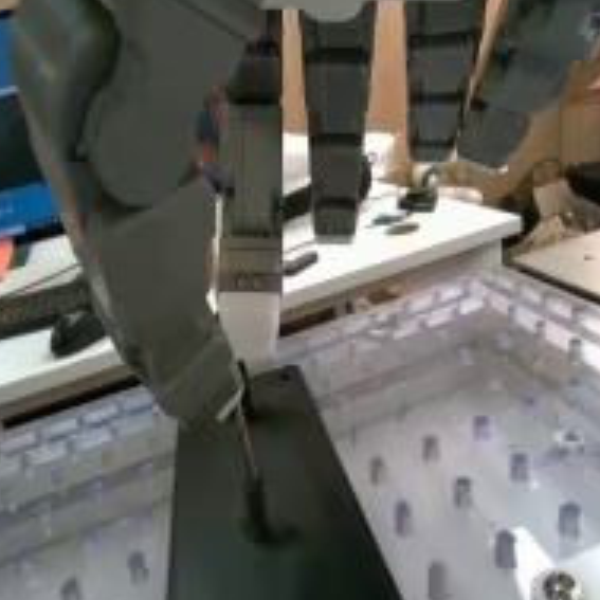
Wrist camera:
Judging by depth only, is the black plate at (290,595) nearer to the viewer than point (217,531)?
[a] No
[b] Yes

b

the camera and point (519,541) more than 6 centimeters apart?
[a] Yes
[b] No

a

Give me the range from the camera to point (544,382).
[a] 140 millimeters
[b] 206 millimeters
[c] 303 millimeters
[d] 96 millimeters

b

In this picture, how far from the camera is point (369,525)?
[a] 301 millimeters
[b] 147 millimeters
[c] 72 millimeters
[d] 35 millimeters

b

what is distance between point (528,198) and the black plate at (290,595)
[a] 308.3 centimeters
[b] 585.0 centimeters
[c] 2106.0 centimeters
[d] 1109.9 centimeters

a

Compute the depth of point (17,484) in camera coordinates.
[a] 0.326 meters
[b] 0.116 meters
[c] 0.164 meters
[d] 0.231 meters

d

